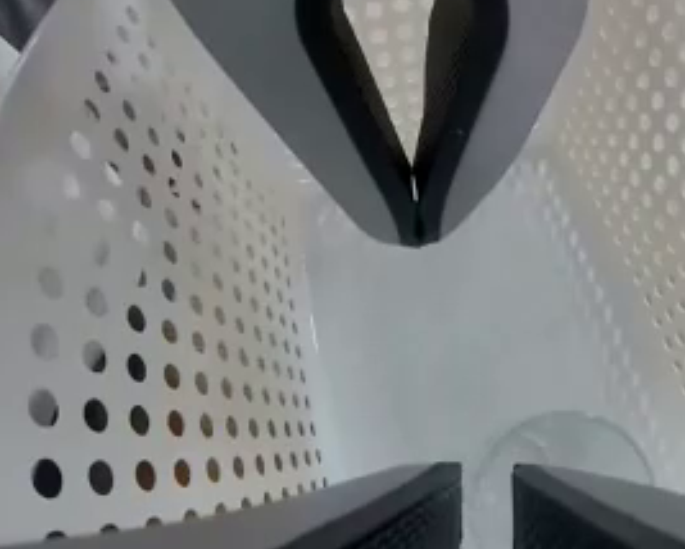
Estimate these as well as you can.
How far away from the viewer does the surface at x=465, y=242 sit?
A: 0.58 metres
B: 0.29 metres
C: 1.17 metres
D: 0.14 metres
B: 0.29 metres
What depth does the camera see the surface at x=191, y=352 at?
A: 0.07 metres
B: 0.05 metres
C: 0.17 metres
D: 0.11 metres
C: 0.17 metres
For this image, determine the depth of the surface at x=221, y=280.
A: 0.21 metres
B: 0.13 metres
A: 0.21 metres
